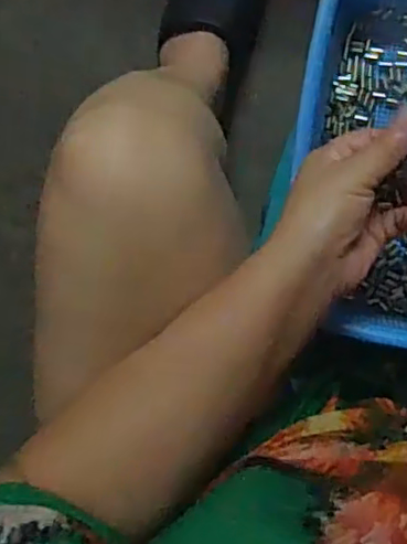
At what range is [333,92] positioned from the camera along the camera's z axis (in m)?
0.518

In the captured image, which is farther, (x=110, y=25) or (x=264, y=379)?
(x=110, y=25)

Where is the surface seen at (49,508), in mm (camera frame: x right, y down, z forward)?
(-75, 119, 343)

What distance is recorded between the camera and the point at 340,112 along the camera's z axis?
0.518 metres

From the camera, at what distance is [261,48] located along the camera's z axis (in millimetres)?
866

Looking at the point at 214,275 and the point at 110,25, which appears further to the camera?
the point at 110,25

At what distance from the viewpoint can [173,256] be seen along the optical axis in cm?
38.8

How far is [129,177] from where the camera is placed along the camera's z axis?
1.221 ft

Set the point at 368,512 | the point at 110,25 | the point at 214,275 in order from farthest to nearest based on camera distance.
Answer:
the point at 110,25
the point at 214,275
the point at 368,512

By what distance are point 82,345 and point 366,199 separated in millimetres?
190

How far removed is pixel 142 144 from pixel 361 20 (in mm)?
249

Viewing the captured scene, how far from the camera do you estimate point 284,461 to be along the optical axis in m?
0.410

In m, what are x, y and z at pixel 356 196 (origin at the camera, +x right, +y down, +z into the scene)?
(0.091, -0.044, 0.370)

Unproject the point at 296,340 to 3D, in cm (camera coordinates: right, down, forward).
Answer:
(5.6, 4.1, 38.3)

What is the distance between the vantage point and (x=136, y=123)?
38.9 cm

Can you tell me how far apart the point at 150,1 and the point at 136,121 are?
537 mm

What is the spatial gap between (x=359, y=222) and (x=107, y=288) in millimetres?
152

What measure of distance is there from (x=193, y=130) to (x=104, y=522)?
0.232 metres

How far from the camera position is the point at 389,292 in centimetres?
51.4

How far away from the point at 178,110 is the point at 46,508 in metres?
0.238

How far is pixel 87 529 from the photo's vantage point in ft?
1.120

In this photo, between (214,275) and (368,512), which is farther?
(214,275)

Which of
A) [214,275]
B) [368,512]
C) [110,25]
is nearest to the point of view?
[368,512]
